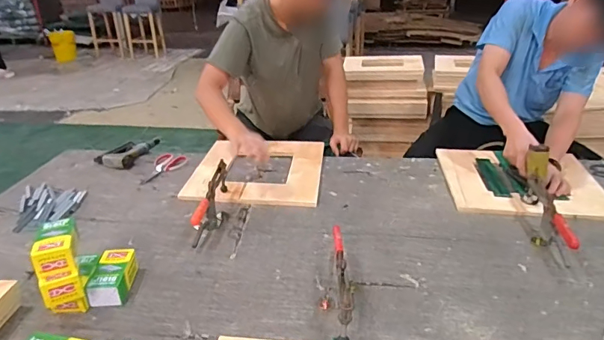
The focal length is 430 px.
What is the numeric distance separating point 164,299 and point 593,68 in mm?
1498

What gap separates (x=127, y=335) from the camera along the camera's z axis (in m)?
0.774

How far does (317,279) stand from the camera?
91.4 cm

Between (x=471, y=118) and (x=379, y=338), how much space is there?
45.07 inches

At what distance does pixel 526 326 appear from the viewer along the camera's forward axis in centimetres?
78.6

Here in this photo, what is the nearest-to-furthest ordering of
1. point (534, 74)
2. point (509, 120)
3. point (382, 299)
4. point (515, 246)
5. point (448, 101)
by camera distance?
1. point (382, 299)
2. point (515, 246)
3. point (509, 120)
4. point (534, 74)
5. point (448, 101)

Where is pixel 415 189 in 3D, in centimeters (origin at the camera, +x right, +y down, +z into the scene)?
(34.0, 5.7, 129.4)

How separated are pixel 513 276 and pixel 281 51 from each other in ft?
3.224

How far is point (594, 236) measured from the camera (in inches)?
40.60

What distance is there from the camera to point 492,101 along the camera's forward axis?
1.358 m

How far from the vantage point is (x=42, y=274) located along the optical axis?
0.770 meters

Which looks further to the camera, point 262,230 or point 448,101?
point 448,101

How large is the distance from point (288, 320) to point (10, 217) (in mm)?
829

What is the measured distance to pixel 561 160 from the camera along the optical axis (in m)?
1.354

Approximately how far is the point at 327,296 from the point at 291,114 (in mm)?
925

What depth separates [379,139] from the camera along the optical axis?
89.79 inches

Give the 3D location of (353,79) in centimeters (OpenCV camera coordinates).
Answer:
(27.3, -47.7, 226.4)

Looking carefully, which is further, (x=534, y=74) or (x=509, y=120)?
(x=534, y=74)

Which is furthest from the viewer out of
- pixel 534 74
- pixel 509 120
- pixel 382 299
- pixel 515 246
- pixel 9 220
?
pixel 534 74

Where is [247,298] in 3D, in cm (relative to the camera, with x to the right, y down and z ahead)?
(-10.9, 25.8, 86.8)

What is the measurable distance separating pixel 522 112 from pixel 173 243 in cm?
132.9

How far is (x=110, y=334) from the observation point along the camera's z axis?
2.532 feet

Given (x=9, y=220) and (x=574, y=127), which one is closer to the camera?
(x=9, y=220)
